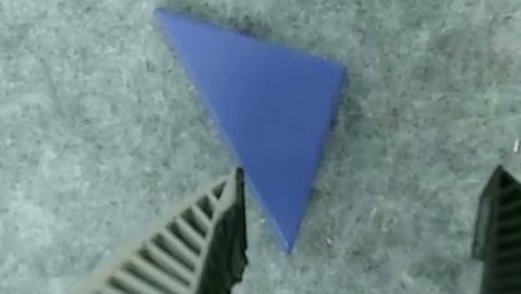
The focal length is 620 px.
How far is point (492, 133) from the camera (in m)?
0.17
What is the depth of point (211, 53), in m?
0.15
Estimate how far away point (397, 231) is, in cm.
16.3
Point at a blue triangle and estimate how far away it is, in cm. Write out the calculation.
Location: (263, 106)
Edges: (222, 131), (341, 65)
Size in pixels = √((341 − 222)² + (131 − 65)²) = 136 px
True size ≈ 3.3 cm
Distance from the camera = focal length × true size ÷ size in pixels = 620 × 3.3 ÷ 136 = 15.0 cm
